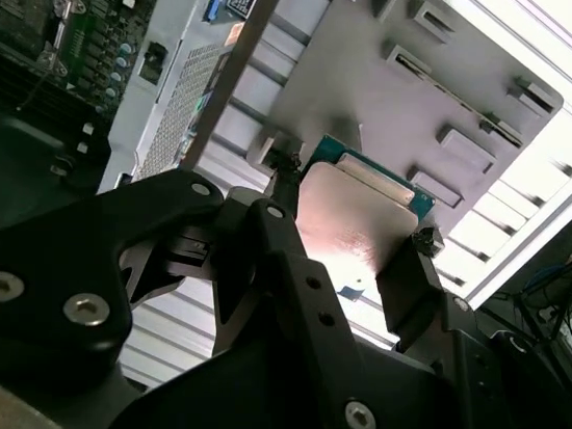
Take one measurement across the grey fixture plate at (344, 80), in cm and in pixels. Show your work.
Physical size ≈ 21.6 cm
Edge pixels: (314, 34), (497, 178)
Size in pixels = √((497 − 314)² + (178 − 34)²) = 233 px
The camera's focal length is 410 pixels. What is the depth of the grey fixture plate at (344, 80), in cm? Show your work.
Depth = focal length × physical size / size in pixels = 410 × 21.6 / 233 = 38.0 cm
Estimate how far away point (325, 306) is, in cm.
8.2
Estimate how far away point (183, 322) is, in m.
0.521
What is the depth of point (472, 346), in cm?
9.5
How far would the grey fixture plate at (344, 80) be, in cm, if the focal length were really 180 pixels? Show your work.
Depth = focal length × physical size / size in pixels = 180 × 21.6 / 233 = 16.7 cm
